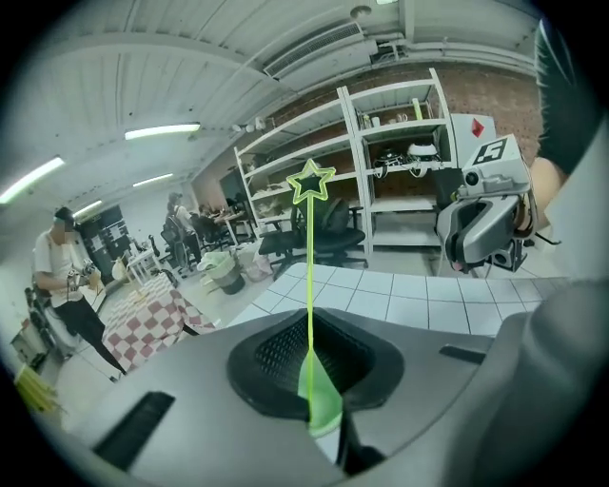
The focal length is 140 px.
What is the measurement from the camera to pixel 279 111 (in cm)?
216.1

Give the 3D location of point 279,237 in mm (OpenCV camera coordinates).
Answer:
(-301, -43, 1602)

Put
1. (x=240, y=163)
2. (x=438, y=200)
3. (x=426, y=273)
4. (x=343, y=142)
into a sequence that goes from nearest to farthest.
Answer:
(x=438, y=200)
(x=426, y=273)
(x=343, y=142)
(x=240, y=163)

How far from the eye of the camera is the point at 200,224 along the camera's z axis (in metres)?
3.000

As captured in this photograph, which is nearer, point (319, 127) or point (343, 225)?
point (343, 225)

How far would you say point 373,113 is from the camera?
153.2 centimetres

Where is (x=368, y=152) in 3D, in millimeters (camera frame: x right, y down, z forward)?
(903, -1279, 1799)

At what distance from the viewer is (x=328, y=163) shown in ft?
7.180

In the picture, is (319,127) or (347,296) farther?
(319,127)

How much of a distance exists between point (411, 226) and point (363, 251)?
0.818 meters

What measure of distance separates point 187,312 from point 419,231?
256.8 centimetres

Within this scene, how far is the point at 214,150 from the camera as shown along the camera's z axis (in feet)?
11.122

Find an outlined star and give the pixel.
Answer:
(311,181)

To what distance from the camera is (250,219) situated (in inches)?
131.10

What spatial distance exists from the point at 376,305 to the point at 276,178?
119.80 inches

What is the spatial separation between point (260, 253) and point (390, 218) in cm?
208.9

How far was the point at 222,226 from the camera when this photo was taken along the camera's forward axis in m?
3.422

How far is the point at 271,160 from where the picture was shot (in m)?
2.118
